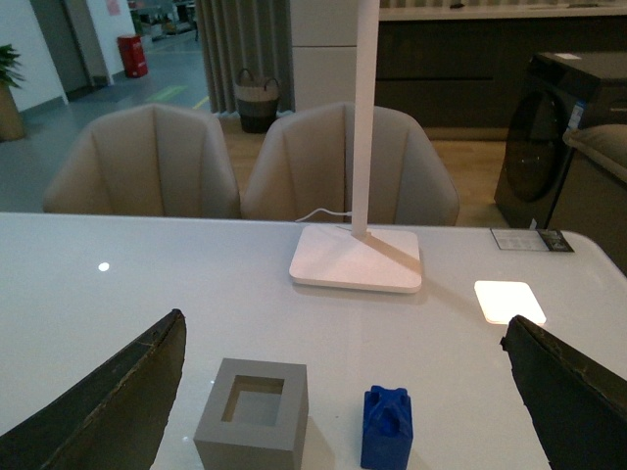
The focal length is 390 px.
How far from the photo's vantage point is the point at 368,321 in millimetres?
579

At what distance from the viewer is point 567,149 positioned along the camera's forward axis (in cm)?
163.3

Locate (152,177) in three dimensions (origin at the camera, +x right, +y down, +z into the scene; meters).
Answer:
(-0.426, -0.163, 1.024)

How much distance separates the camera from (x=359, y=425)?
17.15 inches

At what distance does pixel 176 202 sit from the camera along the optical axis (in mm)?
1038

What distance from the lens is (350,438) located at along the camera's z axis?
424mm

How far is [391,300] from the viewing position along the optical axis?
0.618 meters

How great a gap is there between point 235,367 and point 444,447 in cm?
23.7

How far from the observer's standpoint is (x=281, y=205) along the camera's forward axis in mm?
938

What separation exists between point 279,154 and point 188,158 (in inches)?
9.83

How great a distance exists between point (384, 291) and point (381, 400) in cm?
27.2

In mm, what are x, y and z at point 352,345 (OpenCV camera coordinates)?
(53, 146, 540)

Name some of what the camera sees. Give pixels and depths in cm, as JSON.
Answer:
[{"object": "lamp", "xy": [358, 257], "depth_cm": 68.1}]

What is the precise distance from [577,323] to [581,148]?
3.921 ft

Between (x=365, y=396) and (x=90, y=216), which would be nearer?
(x=365, y=396)

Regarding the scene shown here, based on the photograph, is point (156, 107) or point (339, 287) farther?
point (156, 107)

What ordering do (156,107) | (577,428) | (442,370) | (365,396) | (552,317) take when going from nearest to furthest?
(577,428) → (365,396) → (442,370) → (552,317) → (156,107)

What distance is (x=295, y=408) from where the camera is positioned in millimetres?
365
